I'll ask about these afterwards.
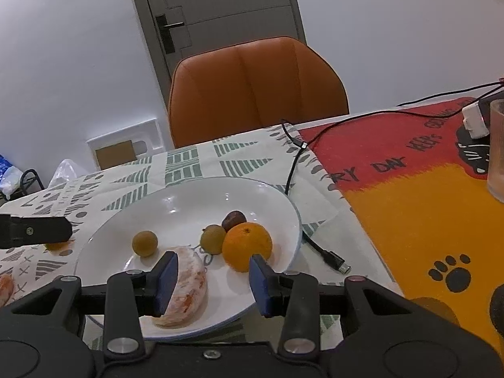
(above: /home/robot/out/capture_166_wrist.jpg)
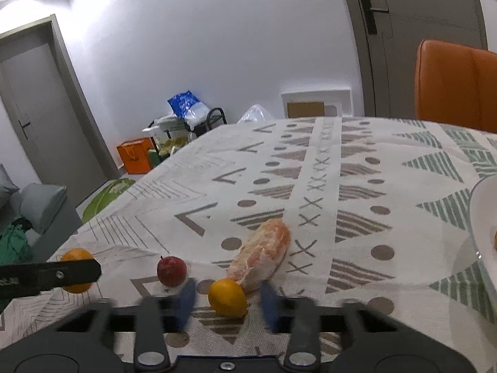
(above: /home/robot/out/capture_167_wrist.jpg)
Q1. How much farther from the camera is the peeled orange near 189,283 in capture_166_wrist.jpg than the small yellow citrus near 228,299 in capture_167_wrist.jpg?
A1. 6.6 centimeters

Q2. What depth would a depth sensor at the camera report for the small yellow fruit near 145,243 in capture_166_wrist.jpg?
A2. 29.1 centimeters

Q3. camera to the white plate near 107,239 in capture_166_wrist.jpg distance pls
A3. 29.8 centimeters

